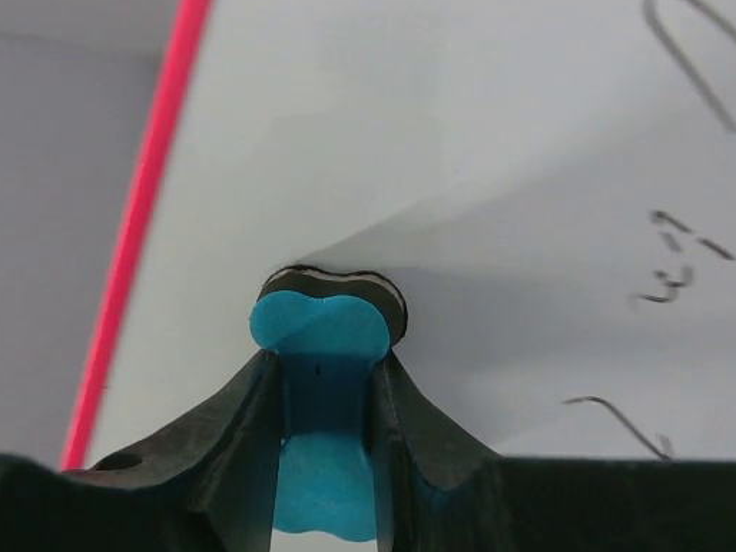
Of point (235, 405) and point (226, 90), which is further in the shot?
point (226, 90)

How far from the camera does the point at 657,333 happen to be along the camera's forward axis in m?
0.14

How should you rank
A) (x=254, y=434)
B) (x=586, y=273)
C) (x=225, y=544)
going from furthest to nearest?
1. (x=586, y=273)
2. (x=254, y=434)
3. (x=225, y=544)

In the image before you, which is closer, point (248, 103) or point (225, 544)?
point (225, 544)

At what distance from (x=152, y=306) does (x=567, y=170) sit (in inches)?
4.46

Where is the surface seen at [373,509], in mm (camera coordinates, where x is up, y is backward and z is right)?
(-60, -143, 1)

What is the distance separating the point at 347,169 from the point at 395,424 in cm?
6.6

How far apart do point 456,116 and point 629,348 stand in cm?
7.3

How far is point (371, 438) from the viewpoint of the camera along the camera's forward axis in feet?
0.42

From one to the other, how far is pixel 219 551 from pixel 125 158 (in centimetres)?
67.0

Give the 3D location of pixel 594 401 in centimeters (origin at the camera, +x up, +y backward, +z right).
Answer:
(-3.4, -15.2, 6.1)

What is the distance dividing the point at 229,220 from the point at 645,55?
0.10m

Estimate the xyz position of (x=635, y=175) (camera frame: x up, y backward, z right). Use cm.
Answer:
(2.2, -12.7, 5.9)

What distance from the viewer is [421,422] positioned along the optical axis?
9.4 centimetres

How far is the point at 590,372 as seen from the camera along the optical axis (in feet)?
0.49

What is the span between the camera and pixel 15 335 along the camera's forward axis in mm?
567

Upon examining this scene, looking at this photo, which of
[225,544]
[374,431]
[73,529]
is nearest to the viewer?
[73,529]

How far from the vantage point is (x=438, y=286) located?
0.14 metres

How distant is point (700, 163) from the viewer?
0.12 m

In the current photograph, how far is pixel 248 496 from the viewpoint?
90mm

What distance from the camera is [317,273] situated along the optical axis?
0.14 meters

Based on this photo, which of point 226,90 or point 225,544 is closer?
point 225,544
